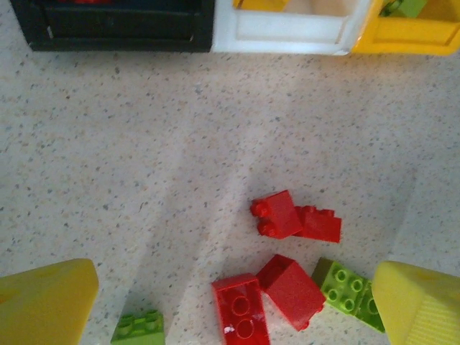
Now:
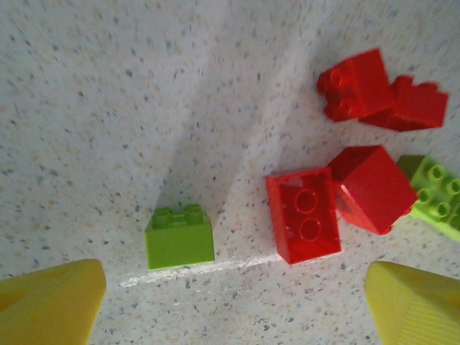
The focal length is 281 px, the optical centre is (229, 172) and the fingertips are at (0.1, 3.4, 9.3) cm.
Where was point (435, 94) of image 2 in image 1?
[332, 218]
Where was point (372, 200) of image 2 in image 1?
[290, 304]
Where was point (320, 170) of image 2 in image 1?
[250, 280]
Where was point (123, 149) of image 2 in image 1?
[97, 267]
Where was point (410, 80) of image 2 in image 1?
[314, 207]
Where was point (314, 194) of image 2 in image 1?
[247, 299]
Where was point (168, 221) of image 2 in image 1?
[131, 330]
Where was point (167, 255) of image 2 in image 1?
out of view
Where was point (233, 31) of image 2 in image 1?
[185, 172]
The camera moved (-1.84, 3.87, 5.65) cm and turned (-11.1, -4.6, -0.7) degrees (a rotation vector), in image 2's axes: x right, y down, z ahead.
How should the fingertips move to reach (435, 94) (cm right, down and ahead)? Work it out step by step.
In image 1: (332, 218)
Lens distortion: small
With the camera's turn undone = (332, 218) rotated by (11.1, 4.6, 0.7) degrees = (357, 165)
Disparity in x = 357 − 435 = -78 px
Pixels from centre = 357 − 229 = 128 px
Depth = (focal length × move right − pixels from centre × move ahead) / disparity = (281 × (-1.84) − 128 × 5.65) / (-78) = (-517.04 − 723.2) / (-78) = -1240.24 / (-78) = 15.9 cm
Right of the camera ≈ 11.8 cm
Down from the camera ≈ -4.5 cm
Offset = (right, down, depth) − fingertips = (11.8, -4.5, 15.9) − (0.1, 3.4, 9.3) = (11.7, -7.9, 6.6) cm
Between the fingers? no
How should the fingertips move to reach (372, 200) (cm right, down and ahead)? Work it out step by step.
In image 1: (290, 304)
Lens distortion: small
With the camera's turn undone = (290, 304) rotated by (11.1, 4.6, 0.7) degrees = (308, 245)
Disparity in x = 308 − 372 = -64 px
Pixels from centre = 308 − 229 = 79 px
Depth = (focal length × move right − pixels from centre × move ahead) / disparity = (281 × (-1.84) − 79 × 5.65) / (-64) = (-517.04 − 446.35) / (-64) = -963.39 / (-64) = 15.1 cm
Right of the camera = (x − centre x) × depth / focal length = (372 − 229) × 15.1 / 281 = 7.7 cm
Down from the camera = (y − centre y) × depth / focal length = (200 − 172) × 15.1 / 281 = 1.5 cm
Offset = (right, down, depth) − fingertips = (7.7, 1.5, 15.1) − (0.1, 3.4, 9.3) = (7.6, -1.9, 5.8) cm
Between the fingers? no
